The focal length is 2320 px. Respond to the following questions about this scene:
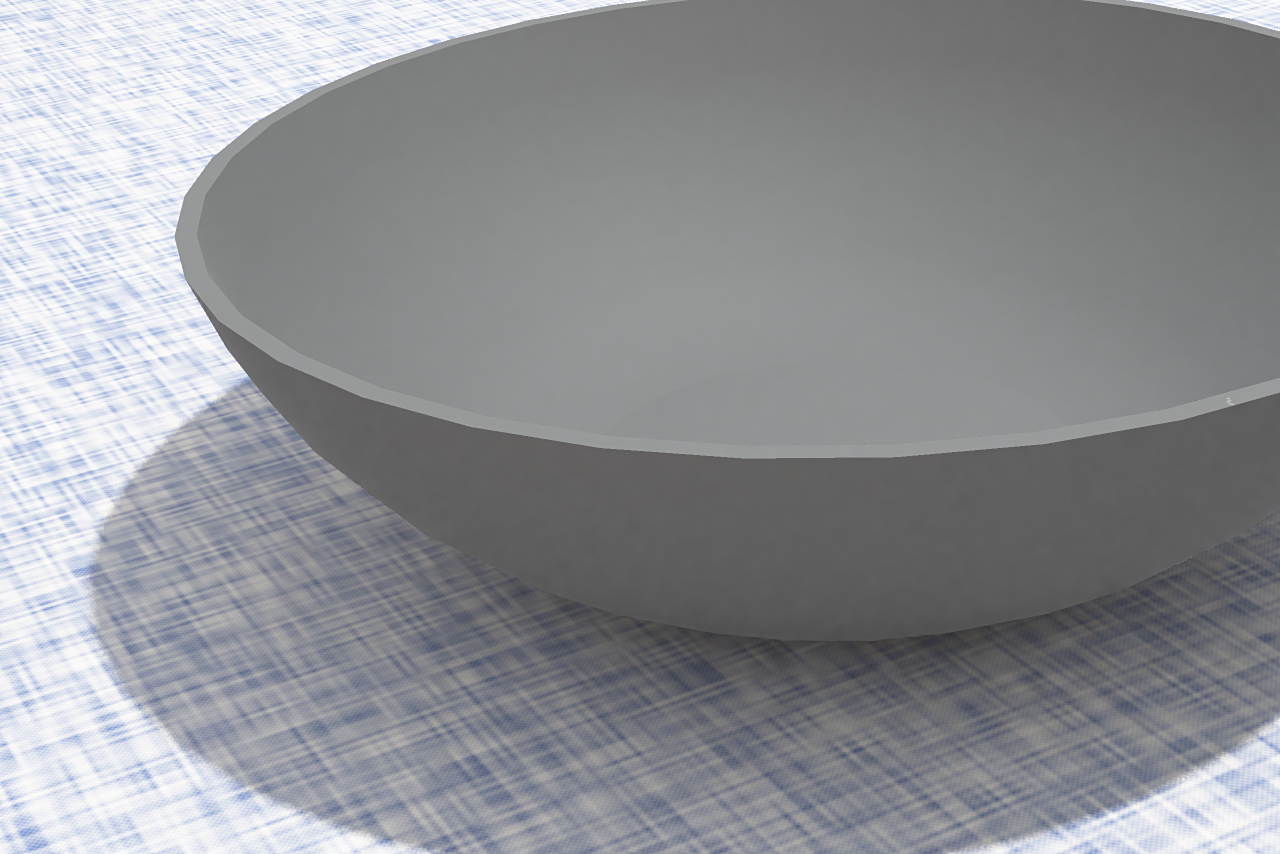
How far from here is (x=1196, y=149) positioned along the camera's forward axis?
0.38 meters

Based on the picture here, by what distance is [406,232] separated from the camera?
0.38 m

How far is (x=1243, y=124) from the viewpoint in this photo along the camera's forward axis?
0.37 meters

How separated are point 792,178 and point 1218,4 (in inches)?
8.11

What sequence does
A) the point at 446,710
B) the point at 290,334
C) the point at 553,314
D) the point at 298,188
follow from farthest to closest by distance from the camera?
the point at 553,314 → the point at 298,188 → the point at 290,334 → the point at 446,710

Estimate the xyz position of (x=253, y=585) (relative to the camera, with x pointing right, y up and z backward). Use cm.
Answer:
(-5.6, -2.3, -33.4)

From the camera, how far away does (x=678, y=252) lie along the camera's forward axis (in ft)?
1.30

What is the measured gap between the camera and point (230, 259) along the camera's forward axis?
1.075ft

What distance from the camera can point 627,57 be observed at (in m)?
0.40

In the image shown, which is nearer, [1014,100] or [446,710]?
[446,710]

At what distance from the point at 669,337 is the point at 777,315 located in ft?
0.06

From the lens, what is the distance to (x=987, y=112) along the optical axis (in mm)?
400

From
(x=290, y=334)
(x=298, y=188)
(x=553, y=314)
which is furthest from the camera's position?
(x=553, y=314)

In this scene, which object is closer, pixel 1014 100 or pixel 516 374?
pixel 516 374

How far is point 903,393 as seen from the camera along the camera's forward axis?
37.0 cm

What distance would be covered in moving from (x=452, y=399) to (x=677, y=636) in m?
0.06

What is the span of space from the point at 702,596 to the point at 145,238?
22.3 centimetres

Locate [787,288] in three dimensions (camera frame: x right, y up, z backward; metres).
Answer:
(0.025, 0.024, -0.396)

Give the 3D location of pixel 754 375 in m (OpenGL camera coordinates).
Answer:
(0.019, 0.008, -0.379)

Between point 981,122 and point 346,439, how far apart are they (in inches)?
6.43

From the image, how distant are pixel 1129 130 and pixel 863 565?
0.501 feet

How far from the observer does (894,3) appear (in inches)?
15.94
